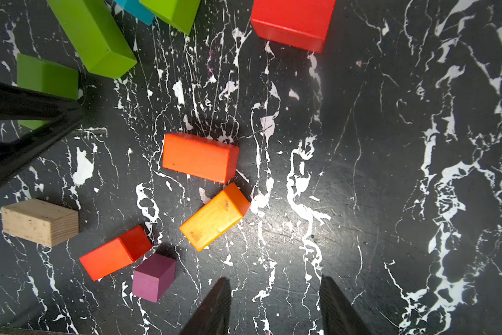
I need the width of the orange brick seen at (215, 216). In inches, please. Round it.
Approximately 1 in.
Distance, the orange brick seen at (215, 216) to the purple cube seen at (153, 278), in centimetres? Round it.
Approximately 10 cm.
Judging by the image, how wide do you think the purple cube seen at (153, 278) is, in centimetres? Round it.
Approximately 4 cm.
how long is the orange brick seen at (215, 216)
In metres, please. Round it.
Approximately 0.07 m.
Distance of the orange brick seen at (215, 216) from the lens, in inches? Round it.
Approximately 7 in.
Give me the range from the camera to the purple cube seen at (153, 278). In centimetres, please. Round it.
Approximately 21 cm.
